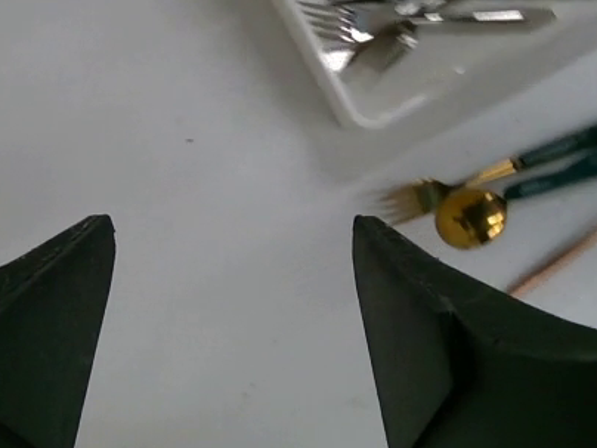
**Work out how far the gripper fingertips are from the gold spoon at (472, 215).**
0.29m.

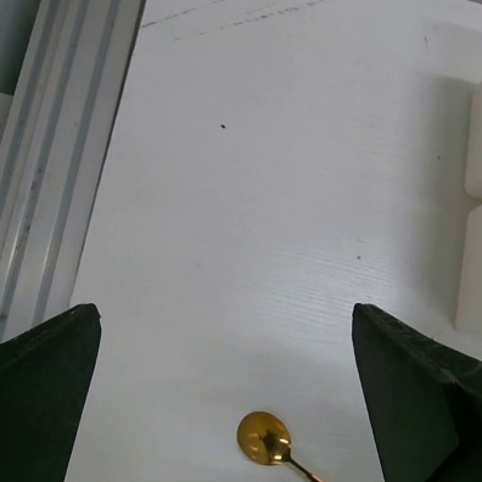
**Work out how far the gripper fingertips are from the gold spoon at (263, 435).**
0.29m.

